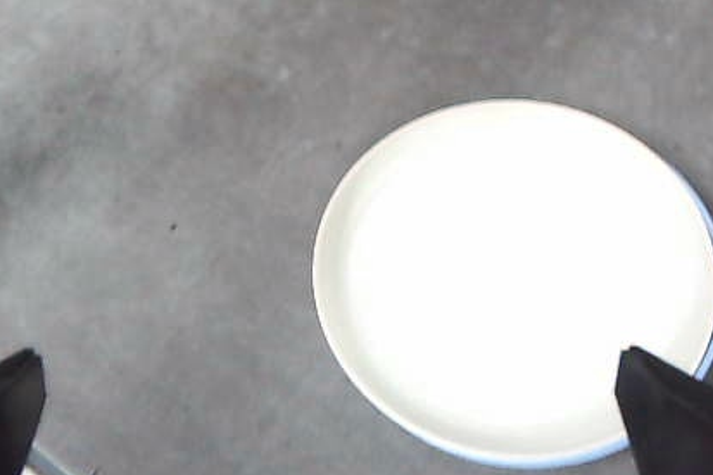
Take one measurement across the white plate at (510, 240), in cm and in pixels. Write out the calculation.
True size ≈ 19.8 cm
Opposite edges: (385, 412), (649, 148)
Apparent size = sqrt((649 - 385)^2 + (412 - 148)^2) = 373 px
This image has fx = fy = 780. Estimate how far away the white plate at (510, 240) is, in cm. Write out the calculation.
Depth = focal length * true size / apparent size = 780 * 19.8 / 373 = 41.4 cm
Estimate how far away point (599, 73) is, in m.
0.477
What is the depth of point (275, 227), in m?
0.482
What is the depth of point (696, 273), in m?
0.399
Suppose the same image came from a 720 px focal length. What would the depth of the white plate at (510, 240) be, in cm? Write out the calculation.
Depth = focal length * true size / apparent size = 720 * 19.8 / 373 = 38.2 cm
